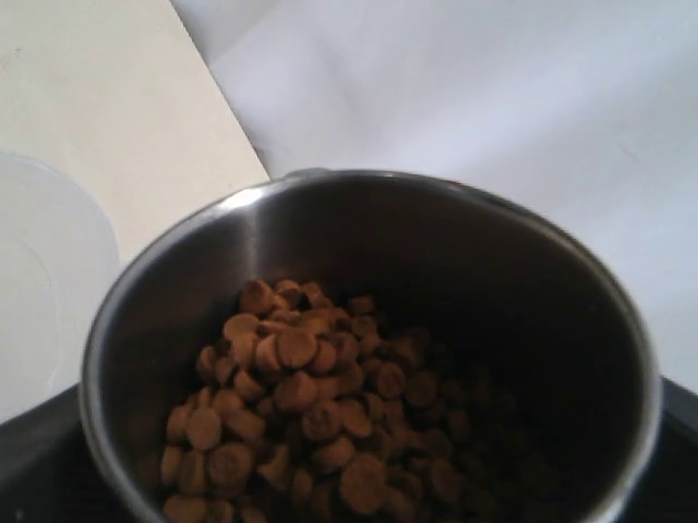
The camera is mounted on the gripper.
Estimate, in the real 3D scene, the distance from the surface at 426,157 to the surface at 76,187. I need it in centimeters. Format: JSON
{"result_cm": 24.3}
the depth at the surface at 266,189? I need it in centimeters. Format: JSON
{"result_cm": 11.6}
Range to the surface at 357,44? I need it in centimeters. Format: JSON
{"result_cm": 40.8}
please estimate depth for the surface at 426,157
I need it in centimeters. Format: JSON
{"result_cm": 40.8}
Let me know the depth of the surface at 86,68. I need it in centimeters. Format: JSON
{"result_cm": 38.8}
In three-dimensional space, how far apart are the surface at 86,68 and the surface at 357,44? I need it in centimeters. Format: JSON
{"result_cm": 19.6}
